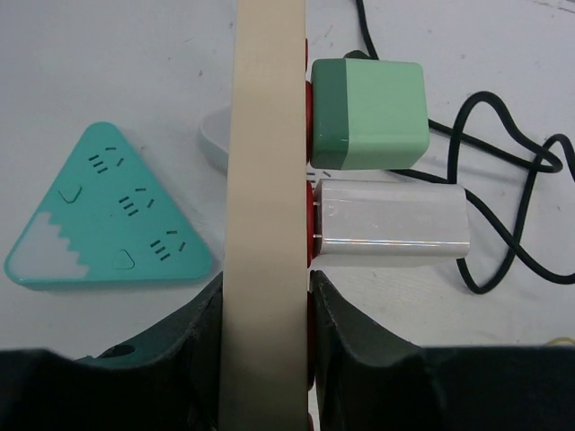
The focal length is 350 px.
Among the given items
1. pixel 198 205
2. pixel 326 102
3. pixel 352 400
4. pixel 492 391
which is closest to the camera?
pixel 492 391

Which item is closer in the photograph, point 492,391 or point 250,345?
point 492,391

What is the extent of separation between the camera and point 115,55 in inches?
12.69

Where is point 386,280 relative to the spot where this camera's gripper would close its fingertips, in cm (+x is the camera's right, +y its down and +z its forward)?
(9.0, 3.0, 15.6)

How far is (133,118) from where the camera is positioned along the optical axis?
1.019ft

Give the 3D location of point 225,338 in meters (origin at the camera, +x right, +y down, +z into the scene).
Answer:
(-0.022, 0.038, 0.110)

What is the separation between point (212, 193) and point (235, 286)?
20.2 cm

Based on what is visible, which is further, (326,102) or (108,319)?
(108,319)

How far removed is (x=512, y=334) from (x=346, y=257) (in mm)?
265

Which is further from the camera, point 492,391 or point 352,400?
point 352,400

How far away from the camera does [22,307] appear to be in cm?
26.9

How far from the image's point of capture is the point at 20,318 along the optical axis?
0.876ft

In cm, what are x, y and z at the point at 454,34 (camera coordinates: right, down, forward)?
(17.2, -19.6, 37.0)

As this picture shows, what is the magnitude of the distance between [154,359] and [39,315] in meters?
0.275

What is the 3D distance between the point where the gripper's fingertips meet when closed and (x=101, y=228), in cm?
16.5

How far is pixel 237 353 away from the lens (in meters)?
0.109

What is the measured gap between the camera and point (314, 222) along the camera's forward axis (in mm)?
127

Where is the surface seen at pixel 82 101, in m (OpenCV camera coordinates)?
(-0.188, -0.104, 0.309)

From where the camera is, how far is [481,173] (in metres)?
0.337

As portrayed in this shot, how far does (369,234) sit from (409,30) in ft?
1.080

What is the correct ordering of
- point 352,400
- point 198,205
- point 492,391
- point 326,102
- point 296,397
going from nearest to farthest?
point 492,391 → point 352,400 → point 296,397 → point 326,102 → point 198,205

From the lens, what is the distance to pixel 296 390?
107mm

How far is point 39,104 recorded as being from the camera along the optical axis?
11.98 inches

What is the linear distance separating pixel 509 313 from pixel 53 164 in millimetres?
419

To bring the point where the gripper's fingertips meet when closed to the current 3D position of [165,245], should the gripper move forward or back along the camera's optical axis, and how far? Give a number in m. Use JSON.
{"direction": "forward", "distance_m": 0.110}

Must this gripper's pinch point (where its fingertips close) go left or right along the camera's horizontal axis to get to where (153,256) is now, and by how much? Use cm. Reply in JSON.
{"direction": "left", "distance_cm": 9.3}

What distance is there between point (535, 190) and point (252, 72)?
0.328 metres
